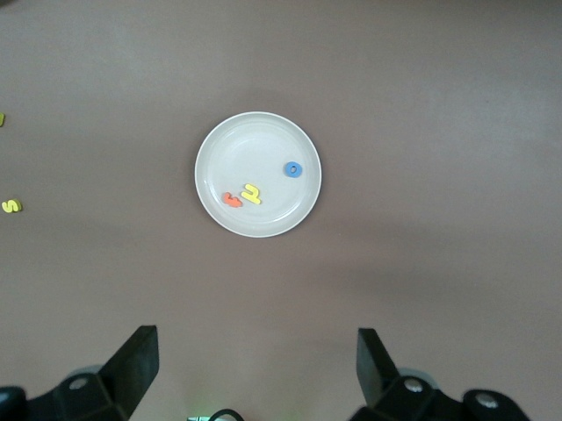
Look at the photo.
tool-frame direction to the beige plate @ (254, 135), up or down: up
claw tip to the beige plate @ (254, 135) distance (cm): 41.5
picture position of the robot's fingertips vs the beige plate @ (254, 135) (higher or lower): lower
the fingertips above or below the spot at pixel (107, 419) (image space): above
